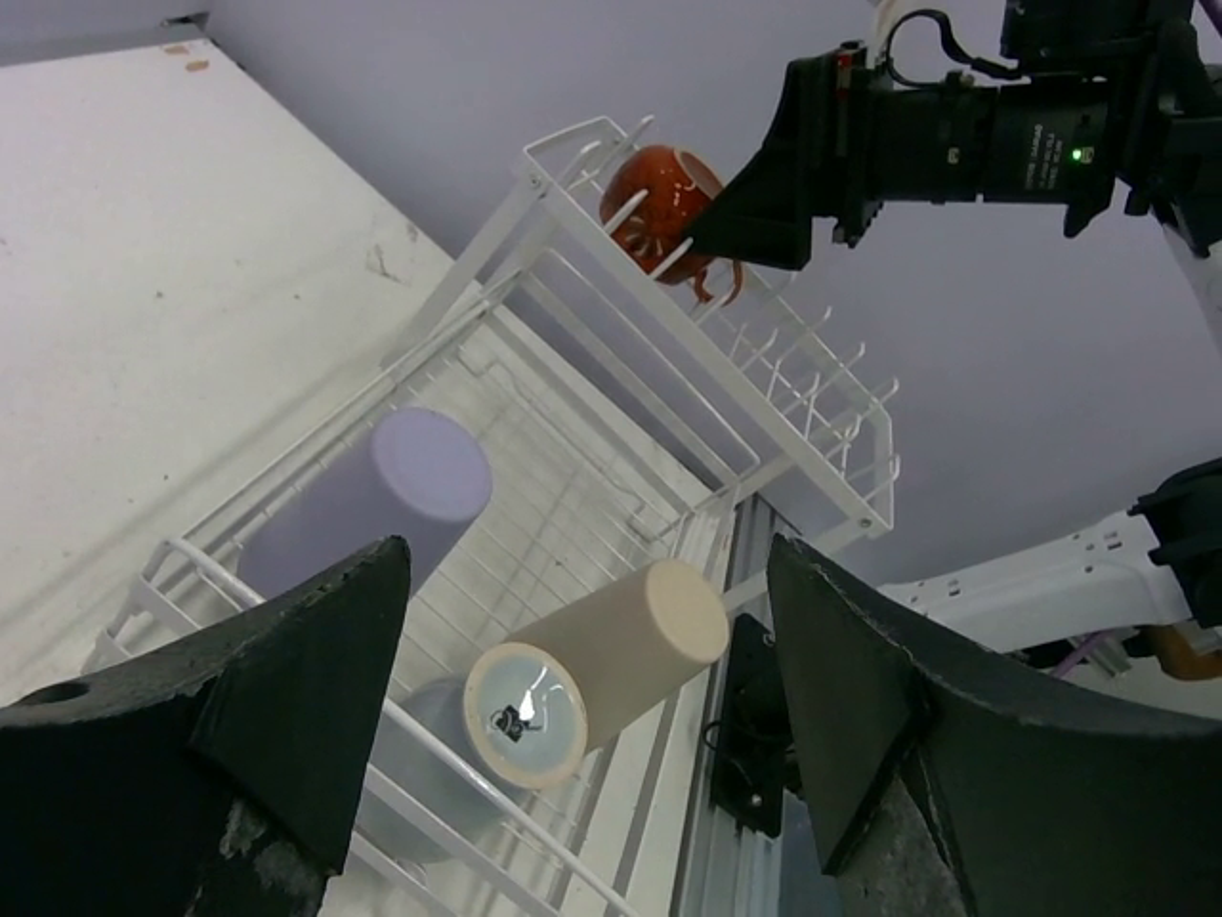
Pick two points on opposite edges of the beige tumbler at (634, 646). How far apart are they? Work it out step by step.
Real span ≈ 6.6 cm
Opposite edges: (596, 592), (669, 695)
Span in pixels = √((669 − 596)² + (695 − 592)²) = 126 px
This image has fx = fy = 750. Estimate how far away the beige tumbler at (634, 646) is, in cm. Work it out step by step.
Depth = focal length × real span / span in pixels = 750 × 6.6 / 126 = 39.3 cm
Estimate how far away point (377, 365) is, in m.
0.591
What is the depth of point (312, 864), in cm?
11.1
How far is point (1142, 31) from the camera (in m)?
0.325
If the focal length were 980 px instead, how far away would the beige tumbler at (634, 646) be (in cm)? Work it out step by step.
Depth = focal length × real span / span in pixels = 980 × 6.6 / 126 = 51.3 cm
